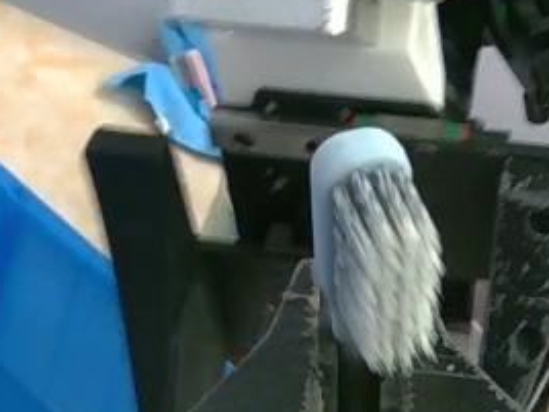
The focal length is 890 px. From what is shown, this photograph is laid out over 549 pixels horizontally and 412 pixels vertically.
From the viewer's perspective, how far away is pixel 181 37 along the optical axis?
822 mm

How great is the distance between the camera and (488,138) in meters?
0.211

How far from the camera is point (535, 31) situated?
27.8 centimetres

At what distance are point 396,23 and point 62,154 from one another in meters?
0.500

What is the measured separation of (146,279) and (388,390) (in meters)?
0.154

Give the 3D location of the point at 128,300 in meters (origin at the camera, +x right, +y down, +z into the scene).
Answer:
(-0.039, 0.025, 0.245)

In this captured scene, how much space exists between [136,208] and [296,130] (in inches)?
1.80

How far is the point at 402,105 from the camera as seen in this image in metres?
0.224

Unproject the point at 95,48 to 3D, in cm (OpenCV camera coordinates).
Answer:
(-15.7, -14.1, 80.1)

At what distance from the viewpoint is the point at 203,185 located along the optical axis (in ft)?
2.306

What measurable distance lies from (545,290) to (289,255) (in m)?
0.075

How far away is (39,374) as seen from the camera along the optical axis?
495 millimetres

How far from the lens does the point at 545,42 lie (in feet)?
0.914

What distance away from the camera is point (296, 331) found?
0.368 ft

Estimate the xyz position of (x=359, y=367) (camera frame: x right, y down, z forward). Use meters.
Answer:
(0.010, 0.018, 0.101)

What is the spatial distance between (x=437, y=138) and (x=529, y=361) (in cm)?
6.1

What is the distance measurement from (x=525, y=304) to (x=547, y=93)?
10.0 cm

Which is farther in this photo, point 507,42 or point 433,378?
point 507,42

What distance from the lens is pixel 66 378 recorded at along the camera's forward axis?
482 millimetres
